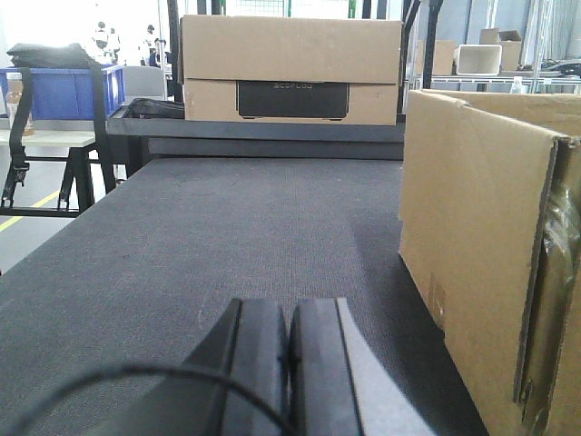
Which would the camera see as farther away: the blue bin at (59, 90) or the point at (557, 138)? The blue bin at (59, 90).
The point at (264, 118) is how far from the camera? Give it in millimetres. 971 millimetres.
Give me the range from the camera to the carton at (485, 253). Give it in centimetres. 28.1 centimetres.
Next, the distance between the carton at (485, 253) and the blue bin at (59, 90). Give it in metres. 1.396 metres.
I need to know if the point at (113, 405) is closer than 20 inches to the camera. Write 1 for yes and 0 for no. 1
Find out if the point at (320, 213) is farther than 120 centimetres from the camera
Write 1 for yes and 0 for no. 0
